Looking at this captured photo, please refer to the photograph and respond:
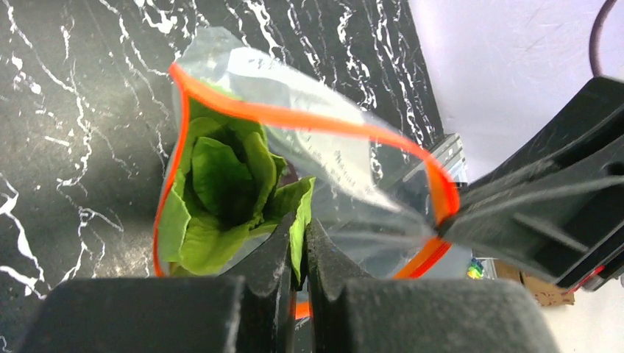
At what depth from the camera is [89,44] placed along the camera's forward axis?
28.5 cm

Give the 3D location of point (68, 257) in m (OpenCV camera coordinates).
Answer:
(-0.203, 0.067, 0.269)

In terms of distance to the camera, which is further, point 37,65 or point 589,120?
point 37,65

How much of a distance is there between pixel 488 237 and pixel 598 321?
318.5cm

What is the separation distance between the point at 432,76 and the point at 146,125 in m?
0.610

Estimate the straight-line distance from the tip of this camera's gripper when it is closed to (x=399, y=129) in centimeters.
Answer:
51.1

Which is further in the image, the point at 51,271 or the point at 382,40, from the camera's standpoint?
the point at 382,40

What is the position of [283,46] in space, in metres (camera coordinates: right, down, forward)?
(-0.031, -0.181, 0.433)

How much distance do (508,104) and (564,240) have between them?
1.961 feet

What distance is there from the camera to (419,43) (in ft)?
2.206

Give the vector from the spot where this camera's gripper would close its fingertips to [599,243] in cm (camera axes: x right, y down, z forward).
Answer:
(14.5, 1.3, 0.4)

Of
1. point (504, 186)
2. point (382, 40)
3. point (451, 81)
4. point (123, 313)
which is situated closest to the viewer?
point (123, 313)

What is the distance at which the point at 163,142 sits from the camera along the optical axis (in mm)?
325

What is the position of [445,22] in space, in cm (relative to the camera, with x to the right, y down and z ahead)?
(29.1, -32.9, 65.9)

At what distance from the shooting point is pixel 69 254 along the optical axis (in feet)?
0.881

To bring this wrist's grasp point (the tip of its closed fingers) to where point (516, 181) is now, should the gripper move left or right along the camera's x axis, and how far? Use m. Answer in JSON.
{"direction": "right", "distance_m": 0.102}

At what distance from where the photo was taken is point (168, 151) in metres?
0.327

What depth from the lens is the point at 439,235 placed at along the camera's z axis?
14.6 cm

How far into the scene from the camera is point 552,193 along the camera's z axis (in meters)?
0.141

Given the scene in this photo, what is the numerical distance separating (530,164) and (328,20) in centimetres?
42.3

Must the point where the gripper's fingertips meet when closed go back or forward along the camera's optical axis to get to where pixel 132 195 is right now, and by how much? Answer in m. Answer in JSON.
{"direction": "forward", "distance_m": 0.154}

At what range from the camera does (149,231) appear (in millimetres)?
311

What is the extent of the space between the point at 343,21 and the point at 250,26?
18.7 cm

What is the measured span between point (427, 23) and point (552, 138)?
2.038 ft

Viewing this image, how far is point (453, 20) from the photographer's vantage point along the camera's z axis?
0.648 meters

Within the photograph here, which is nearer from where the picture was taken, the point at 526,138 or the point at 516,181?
the point at 516,181

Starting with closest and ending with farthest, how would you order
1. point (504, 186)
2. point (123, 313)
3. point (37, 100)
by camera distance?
point (123, 313) → point (504, 186) → point (37, 100)
